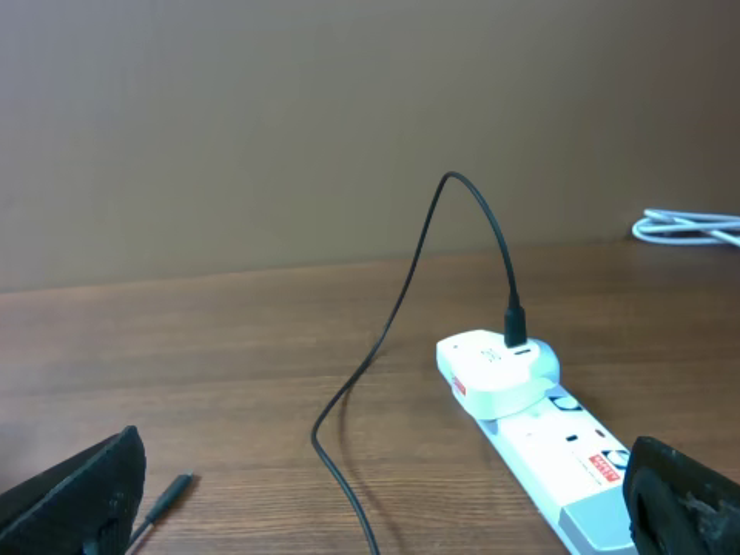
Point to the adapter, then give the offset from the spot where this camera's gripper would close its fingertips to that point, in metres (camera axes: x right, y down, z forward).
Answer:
(498, 370), offset (0.080, 0.025, 0.222)

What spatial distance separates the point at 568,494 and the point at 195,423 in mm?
273

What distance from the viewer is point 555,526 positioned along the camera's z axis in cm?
26.9

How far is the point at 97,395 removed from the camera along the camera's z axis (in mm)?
438

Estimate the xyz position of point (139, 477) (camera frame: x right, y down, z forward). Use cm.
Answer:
(-4.4, 3.8, 9.5)

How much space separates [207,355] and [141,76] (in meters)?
0.315

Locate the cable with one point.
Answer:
[341,393]

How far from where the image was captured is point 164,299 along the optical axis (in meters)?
0.596

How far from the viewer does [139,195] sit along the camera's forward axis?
1.996ft

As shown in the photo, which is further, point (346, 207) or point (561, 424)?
point (346, 207)

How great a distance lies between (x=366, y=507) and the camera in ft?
0.994

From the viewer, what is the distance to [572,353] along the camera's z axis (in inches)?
16.35

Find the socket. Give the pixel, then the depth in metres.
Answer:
(560, 449), 0.293 metres

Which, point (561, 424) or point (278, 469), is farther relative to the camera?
point (278, 469)

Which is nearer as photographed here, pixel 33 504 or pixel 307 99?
pixel 33 504

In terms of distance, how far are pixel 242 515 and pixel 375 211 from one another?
0.389 m

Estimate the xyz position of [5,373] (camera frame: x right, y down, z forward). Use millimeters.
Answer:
(-350, 92, 487)

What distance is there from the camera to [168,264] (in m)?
0.650

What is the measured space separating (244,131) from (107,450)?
534mm

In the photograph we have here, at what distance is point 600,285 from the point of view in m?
0.512
